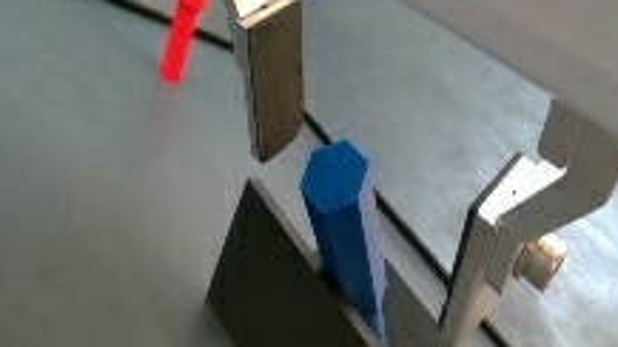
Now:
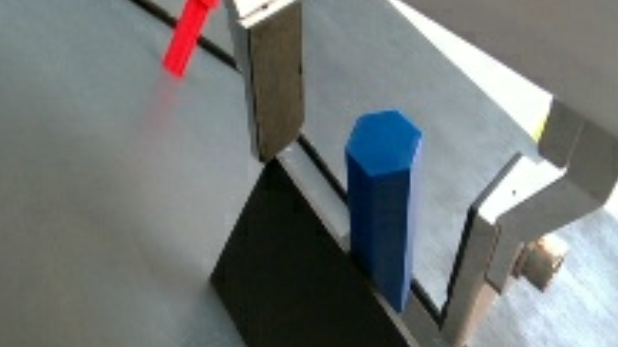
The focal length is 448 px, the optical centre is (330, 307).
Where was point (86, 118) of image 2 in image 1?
[87, 160]
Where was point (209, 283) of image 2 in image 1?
[205, 303]
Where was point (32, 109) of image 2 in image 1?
[37, 168]
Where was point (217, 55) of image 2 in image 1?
[217, 43]
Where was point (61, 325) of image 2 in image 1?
out of view
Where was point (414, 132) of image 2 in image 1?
[362, 163]
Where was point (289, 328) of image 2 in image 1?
[274, 341]
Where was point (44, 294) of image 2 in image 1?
out of view
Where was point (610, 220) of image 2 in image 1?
out of view
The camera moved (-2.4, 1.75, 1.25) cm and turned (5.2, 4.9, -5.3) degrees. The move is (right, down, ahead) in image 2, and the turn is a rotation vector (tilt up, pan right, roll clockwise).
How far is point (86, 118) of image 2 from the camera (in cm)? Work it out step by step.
In image 1: (87, 160)
Lens distortion: small, but non-square pixels can throw off triangulation
Depth ≈ 20.1 cm
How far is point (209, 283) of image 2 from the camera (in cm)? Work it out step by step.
In image 1: (205, 303)
Lens distortion: small
Without the rotation = (205, 303) rotated by (-5.2, -4.9, 5.3) degrees = (161, 330)
Disparity in x = 161 - 209 = -48 px
Pixels from centre = 161 - 330 = -169 px
Depth = (focal length * move right - pixels from centre * move ahead) / disparity = (448 * (-2.4) - (-169) * 1.25) / (-48) = (-1075.2 - (-211.25)) / (-48) = -863.95 / (-48) = 18.0 cm
